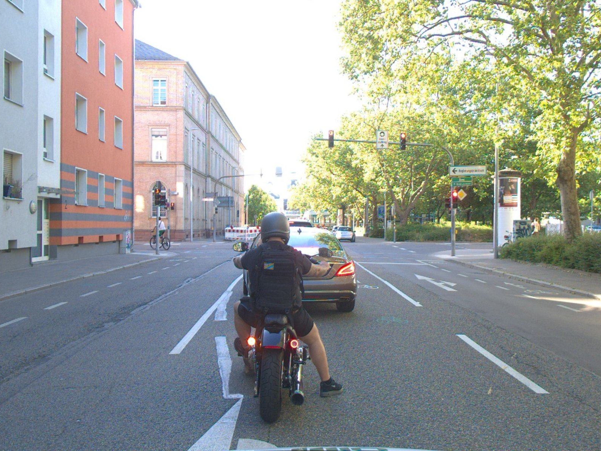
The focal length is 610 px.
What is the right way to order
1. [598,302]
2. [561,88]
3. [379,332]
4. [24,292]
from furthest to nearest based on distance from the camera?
[561,88], [24,292], [598,302], [379,332]

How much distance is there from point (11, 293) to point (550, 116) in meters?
16.1

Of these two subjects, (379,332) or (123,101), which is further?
(123,101)

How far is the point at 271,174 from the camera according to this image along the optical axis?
51.8m

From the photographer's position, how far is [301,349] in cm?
465

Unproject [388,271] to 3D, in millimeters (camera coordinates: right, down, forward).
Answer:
(2886, 1442, 19942)

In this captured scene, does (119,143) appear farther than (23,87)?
Yes

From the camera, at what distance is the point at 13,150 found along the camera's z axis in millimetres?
18108

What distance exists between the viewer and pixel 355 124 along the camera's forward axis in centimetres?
5249

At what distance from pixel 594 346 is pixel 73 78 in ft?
67.6

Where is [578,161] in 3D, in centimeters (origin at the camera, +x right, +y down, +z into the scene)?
(1149, -253, 2494)

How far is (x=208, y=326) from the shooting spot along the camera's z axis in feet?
30.2

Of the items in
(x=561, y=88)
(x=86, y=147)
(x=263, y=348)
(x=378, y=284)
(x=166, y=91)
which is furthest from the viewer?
(x=166, y=91)

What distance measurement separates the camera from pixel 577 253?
61.8 ft

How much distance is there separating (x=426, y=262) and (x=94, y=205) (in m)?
14.0

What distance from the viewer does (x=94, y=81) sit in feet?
83.1

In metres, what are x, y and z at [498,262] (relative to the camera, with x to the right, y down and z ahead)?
(7.89, 1.40, 24.10)

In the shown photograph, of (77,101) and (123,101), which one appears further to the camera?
(123,101)

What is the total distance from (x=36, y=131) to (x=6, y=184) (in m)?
2.57

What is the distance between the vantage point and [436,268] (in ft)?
72.5

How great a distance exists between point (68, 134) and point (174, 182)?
25839 millimetres

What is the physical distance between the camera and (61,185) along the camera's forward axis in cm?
2192

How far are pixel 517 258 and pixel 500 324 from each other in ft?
52.9
